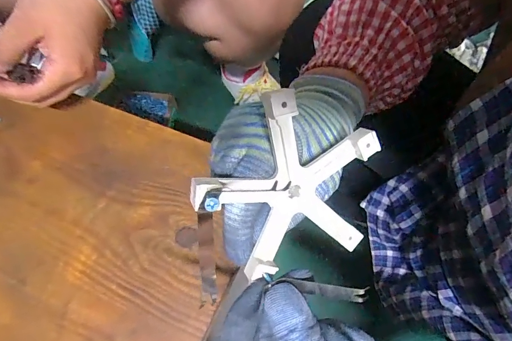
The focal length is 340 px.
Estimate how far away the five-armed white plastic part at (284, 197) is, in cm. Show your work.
Opposite edges: (375, 131), (248, 281)
Physical size ≈ 11.2 cm
Size in pixels = √((375 - 248)² + (281 - 131)²) = 197 px
Depth = focal length · physical size / size in pixels = 340 · 11.2 / 197 = 19.3 cm
